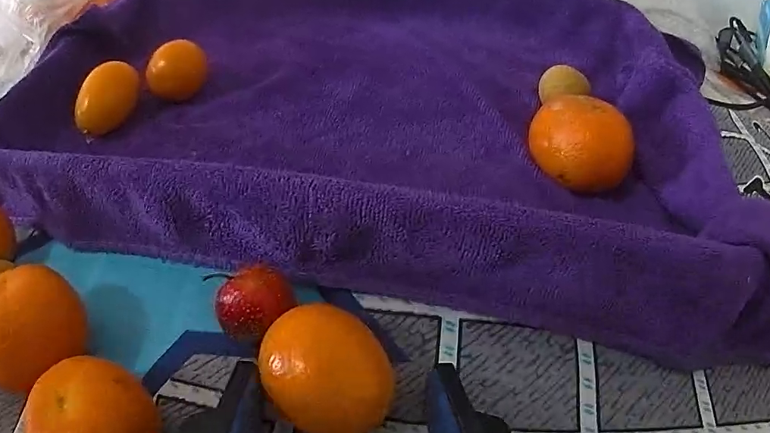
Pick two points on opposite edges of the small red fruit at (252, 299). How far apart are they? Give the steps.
Physical size ≈ 2.3 cm
Edges: (222, 328), (281, 273)
Size in the image = √((281 - 222)² + (328 - 273)²) = 81 px
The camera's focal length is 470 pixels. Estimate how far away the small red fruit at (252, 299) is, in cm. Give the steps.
Distance from the camera = focal length · physical size / size in the image = 470 · 2.3 / 81 = 13.3 cm
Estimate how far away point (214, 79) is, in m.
0.23
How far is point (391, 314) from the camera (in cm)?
14.0
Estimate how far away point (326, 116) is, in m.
0.20
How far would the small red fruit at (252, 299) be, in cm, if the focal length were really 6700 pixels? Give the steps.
Distance from the camera = focal length · physical size / size in the image = 6700 · 2.3 / 81 = 190.2 cm
